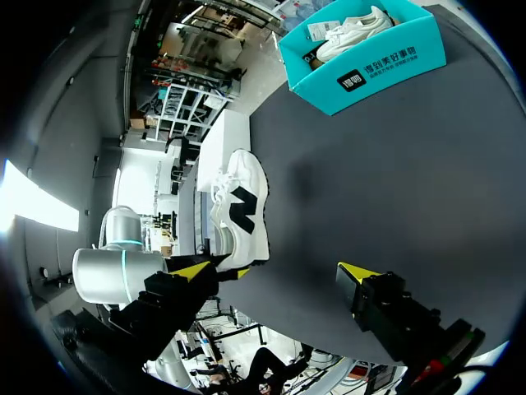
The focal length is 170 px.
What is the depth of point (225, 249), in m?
0.372
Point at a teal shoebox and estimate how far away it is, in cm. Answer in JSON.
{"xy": [351, 78], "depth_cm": 28.2}
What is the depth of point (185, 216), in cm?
194.2
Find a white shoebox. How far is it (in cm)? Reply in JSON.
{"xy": [228, 135], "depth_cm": 68.1}
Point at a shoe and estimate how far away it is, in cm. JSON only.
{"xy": [240, 193], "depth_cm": 38.0}
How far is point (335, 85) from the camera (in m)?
0.309
